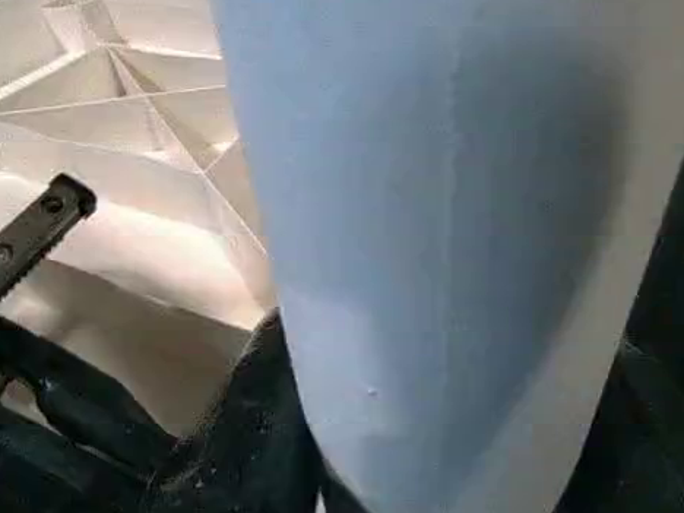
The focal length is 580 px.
Is the distance from the camera to point (47, 374) smaller than the distance from the camera to point (643, 396)? Write 1 for yes and 0 for no.

0

Report the depth value at the upright white tapered tube leg at (466, 227). (Unit: cm)

I'd estimate 5 centimetres.

Am I right that point (246, 428) is closer to the camera than point (212, 263), or not? Write 1 for yes and 0 for no.

1

Depth of point (189, 369) from the viewer, in cm?

26 centimetres from the camera.

Quick check: how far is point (246, 428) from the upright white tapered tube leg at (466, 227), in cm?

Around 3 centimetres, point to point.

Along the viewing direction, how far away is point (430, 503), in cm?

7 centimetres or so.

Say the depth of point (557, 459). (Unit: cm)

Close to 7 centimetres.

